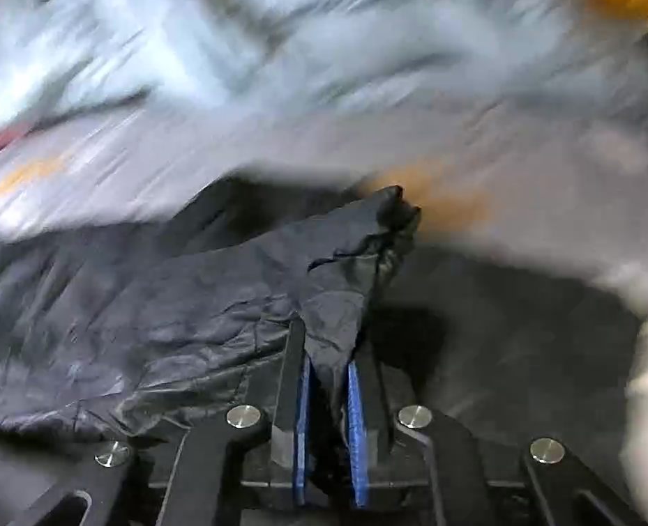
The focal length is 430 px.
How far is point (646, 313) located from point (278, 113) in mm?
523

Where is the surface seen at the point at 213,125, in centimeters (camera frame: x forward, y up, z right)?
(62.2, 21.0, -17.2)

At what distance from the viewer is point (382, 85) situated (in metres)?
0.594

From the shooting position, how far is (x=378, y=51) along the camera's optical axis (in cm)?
57.8

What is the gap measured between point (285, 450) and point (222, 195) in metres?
0.327

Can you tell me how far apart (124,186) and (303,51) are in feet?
1.075

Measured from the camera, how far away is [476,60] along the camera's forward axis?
1.850ft

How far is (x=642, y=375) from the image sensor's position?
218mm

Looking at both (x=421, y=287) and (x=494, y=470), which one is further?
(x=421, y=287)

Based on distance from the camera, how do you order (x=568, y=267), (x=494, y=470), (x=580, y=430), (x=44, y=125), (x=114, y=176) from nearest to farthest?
(x=494, y=470) < (x=580, y=430) < (x=568, y=267) < (x=114, y=176) < (x=44, y=125)

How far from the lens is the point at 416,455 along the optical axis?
0.243 feet

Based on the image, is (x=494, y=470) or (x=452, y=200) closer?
(x=494, y=470)

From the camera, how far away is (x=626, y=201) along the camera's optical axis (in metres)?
0.373

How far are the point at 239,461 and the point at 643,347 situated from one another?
0.289 meters

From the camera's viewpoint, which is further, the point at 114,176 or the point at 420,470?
the point at 114,176

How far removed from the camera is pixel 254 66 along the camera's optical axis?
1.846 ft

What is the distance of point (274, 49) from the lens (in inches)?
22.57

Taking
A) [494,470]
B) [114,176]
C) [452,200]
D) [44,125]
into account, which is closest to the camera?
[494,470]

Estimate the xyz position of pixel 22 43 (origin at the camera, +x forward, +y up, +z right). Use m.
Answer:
(0.597, 0.409, -0.594)

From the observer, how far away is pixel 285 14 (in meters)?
0.597

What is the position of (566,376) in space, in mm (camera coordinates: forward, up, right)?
(186, -60, 121)

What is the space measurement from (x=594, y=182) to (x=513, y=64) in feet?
0.773

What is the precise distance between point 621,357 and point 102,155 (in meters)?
0.680
